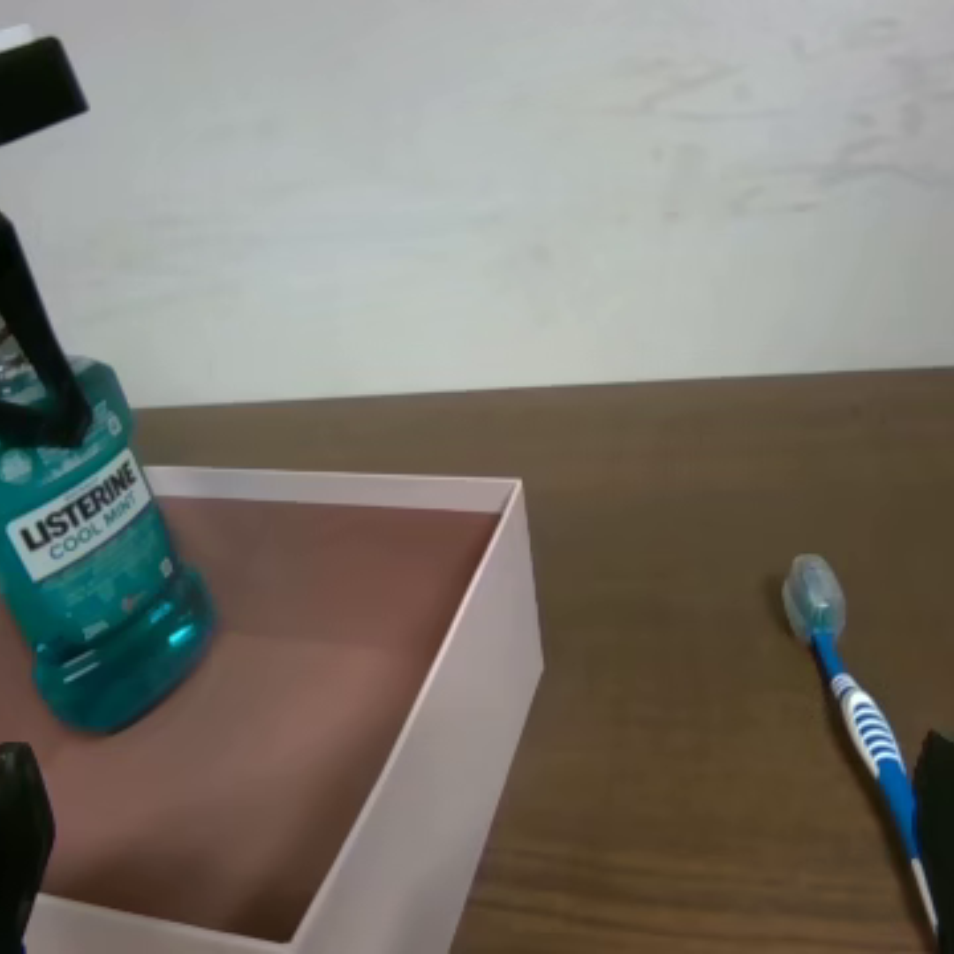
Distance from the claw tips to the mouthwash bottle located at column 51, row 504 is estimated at twenty-five centimetres.
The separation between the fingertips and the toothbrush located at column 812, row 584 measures thirty centimetres.
